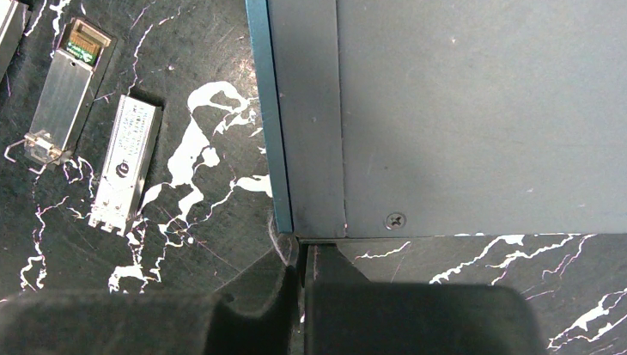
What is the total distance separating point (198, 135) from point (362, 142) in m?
0.078

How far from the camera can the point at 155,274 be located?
0.182 metres

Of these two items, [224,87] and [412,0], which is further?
[224,87]

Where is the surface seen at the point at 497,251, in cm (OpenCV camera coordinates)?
(8.2, 3.3, 16.1)

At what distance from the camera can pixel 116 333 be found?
3.1 cm

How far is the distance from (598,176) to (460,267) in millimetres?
83

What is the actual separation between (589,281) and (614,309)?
0.024m

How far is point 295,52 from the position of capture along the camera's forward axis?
0.089 m

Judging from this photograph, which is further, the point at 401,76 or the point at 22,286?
the point at 22,286

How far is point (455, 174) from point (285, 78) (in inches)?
1.99

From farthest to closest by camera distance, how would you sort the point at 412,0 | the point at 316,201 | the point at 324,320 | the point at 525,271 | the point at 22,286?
the point at 22,286
the point at 525,271
the point at 316,201
the point at 412,0
the point at 324,320

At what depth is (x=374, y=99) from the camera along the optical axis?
0.300 feet

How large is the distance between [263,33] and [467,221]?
7.3cm

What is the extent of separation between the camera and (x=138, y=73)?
0.139 m

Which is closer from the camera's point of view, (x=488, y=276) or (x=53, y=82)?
(x=53, y=82)

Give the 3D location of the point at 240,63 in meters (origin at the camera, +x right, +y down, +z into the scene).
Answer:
(-0.026, -0.041, 0.134)

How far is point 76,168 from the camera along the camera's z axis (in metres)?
0.159

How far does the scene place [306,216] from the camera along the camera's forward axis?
0.353 feet

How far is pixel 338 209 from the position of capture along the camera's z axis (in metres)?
0.105

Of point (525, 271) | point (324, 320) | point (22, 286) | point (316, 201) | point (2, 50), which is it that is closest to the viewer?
point (324, 320)

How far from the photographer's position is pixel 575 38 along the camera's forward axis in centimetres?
8.2

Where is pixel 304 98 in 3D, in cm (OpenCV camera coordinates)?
(-0.2, -2.0, 9.3)

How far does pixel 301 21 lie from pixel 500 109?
2.06 inches
